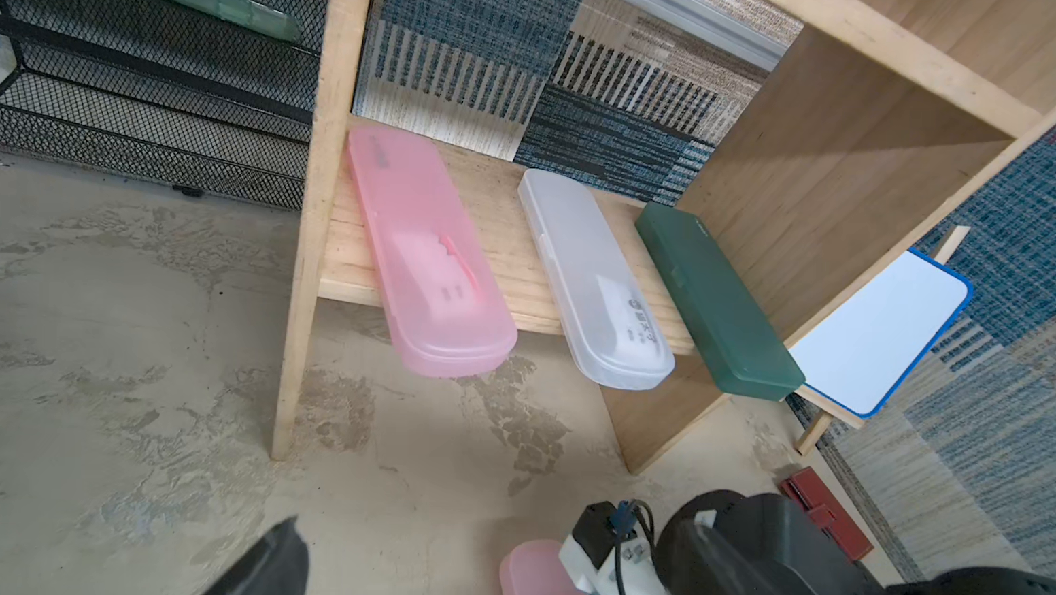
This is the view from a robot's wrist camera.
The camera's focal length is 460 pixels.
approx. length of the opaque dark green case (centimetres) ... 19.7
